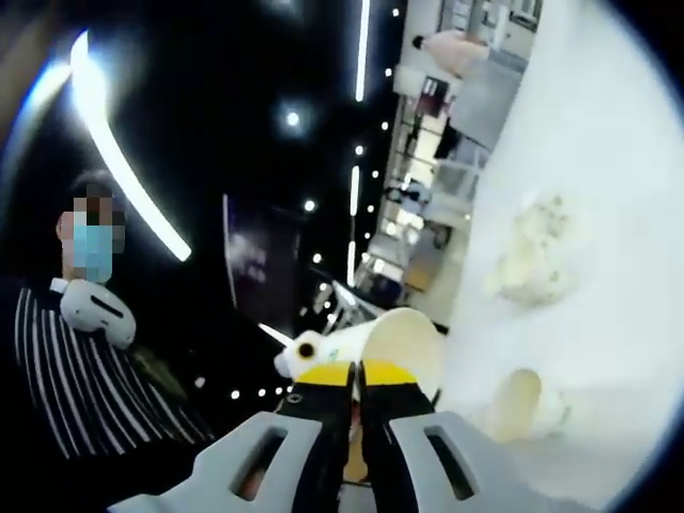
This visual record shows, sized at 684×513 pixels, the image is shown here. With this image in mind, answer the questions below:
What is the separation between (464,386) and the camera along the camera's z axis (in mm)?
373

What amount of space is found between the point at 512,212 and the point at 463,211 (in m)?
2.716

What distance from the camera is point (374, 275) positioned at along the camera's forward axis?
6.403 m

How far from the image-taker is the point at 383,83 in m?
3.840

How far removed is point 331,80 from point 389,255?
4.598m

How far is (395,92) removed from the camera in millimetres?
4206

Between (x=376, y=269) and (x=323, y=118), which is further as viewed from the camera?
(x=376, y=269)

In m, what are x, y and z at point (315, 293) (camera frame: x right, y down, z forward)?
(-0.965, 0.858, 5.736)

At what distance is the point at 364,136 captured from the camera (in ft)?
14.084

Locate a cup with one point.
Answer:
[404, 344]

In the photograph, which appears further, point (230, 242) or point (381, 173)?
point (381, 173)

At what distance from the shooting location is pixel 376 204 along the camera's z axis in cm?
612.4

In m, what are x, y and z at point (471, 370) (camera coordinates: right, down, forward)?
(0.245, 0.228, 0.383)

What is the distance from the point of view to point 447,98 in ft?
7.242

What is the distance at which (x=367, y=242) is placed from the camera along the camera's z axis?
647.9cm

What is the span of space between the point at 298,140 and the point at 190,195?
1.733m

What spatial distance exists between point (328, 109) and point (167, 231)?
2946 millimetres
